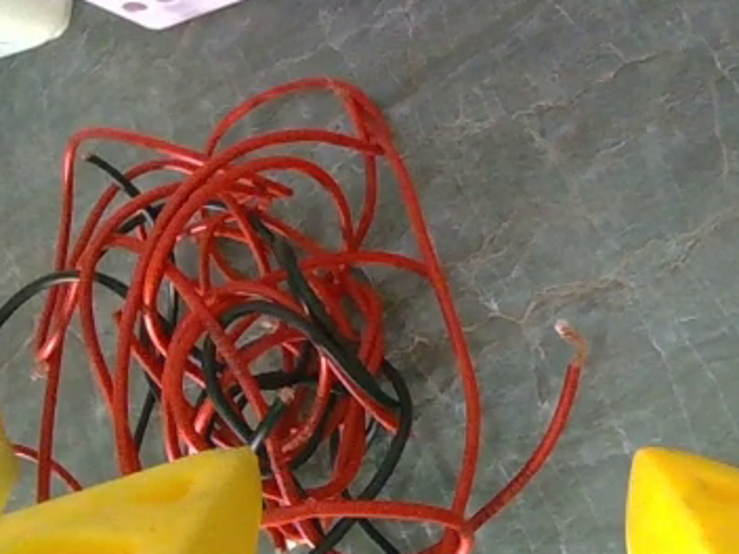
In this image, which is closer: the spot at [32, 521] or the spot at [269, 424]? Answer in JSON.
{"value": "spot at [32, 521]"}
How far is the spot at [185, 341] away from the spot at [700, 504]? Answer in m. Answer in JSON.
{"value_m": 0.143}
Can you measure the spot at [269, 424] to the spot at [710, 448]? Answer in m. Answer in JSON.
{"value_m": 0.104}
